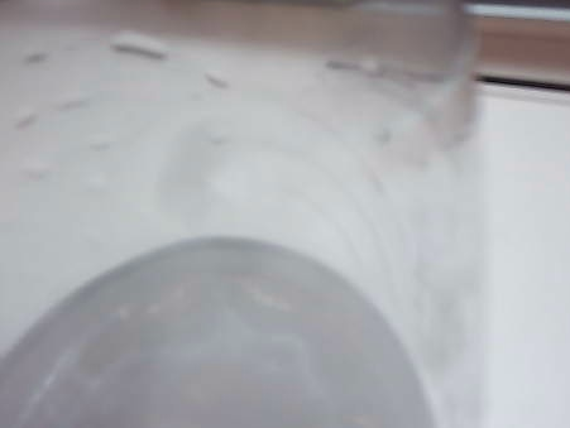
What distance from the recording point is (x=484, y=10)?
54.7cm

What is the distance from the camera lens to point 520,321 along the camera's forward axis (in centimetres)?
24.6

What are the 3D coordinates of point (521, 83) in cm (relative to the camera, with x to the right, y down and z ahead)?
(17.4, -9.6, 42.2)

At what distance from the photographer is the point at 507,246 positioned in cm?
28.4

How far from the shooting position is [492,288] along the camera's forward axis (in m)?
0.263

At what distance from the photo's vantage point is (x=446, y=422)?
22.5 centimetres

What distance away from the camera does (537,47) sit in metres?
0.468

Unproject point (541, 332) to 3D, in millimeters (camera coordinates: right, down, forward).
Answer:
(109, 50, 239)

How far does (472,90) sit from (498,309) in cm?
22.5

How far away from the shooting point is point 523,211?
30.5 cm

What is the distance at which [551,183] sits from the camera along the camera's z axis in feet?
1.050

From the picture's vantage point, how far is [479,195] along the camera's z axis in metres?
0.322

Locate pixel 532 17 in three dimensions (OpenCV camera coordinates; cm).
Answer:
(22.6, -18.0, 52.4)
